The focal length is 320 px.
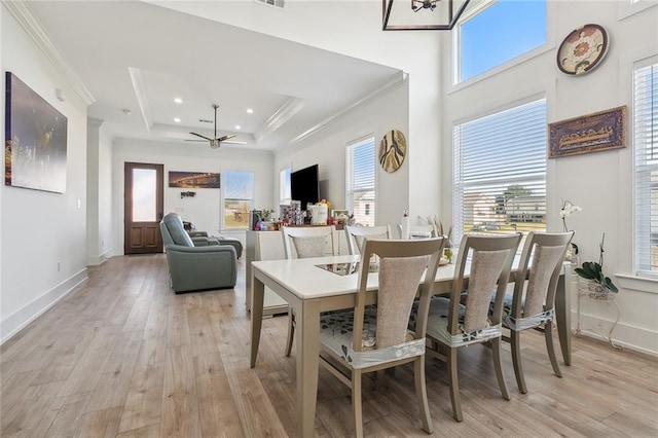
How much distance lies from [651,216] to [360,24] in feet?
11.0

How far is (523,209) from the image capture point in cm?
339

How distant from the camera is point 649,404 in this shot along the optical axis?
183 centimetres

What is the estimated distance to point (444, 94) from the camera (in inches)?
169

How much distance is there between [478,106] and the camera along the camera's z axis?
3795 millimetres

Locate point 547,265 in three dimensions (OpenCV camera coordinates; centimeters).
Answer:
(141, 30, 203)

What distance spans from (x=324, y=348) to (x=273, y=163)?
26.5 feet

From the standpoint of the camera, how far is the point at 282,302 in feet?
11.6

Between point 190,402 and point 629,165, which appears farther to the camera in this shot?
point 629,165

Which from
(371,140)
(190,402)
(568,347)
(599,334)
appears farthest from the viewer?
(371,140)

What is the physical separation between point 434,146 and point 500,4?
5.65ft

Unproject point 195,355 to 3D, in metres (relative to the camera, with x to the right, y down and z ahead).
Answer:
(-1.04, 1.06, 2.46)

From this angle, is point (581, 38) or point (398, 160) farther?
point (398, 160)

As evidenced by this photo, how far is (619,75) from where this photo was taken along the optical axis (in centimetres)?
262

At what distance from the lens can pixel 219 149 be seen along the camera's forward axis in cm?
876

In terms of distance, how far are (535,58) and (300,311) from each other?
3539mm

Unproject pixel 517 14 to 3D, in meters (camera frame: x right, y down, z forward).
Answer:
(2.07, -2.24, 3.47)

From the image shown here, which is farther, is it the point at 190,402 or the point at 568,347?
the point at 568,347

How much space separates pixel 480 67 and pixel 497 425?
12.5 ft

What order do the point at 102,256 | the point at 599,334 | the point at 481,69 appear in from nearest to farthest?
the point at 599,334, the point at 481,69, the point at 102,256

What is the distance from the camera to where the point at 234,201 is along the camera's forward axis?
29.5 ft

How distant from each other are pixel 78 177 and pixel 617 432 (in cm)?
619

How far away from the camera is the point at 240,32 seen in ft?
10.3
